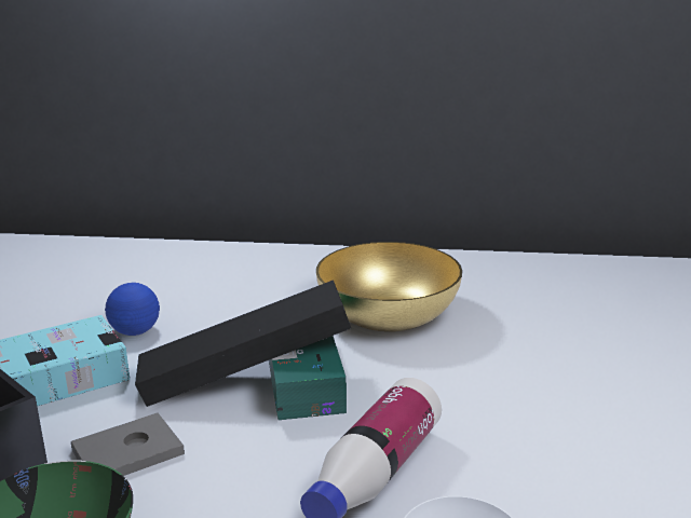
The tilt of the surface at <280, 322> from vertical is 73°.
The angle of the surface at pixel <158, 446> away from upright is 89°.
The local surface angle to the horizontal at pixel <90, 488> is 56°.
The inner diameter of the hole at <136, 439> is 2.0 centimeters.
